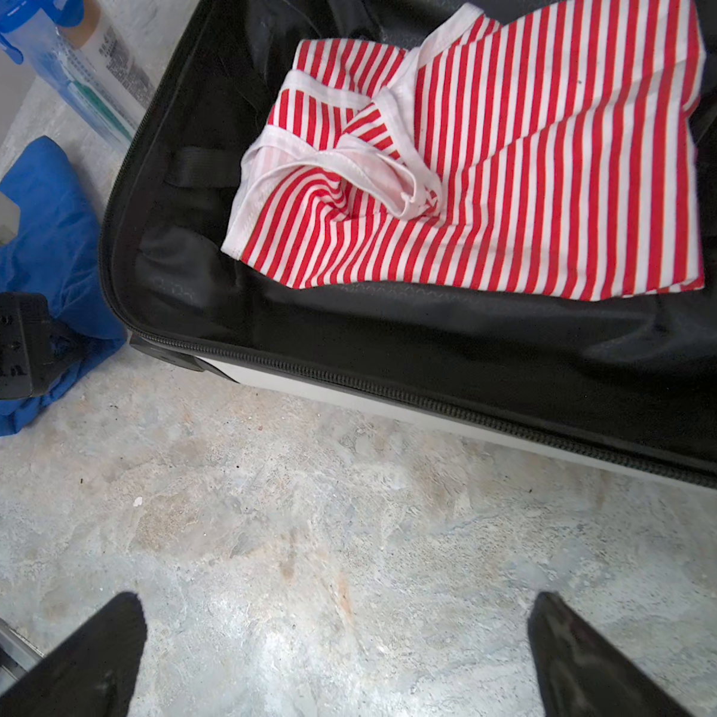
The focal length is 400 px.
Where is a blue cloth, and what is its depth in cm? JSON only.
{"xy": [45, 262], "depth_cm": 40.2}
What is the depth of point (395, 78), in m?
0.284
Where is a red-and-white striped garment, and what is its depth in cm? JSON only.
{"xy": [484, 160], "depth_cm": 26.4}
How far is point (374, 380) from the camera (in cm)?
16.7
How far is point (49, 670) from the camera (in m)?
0.067
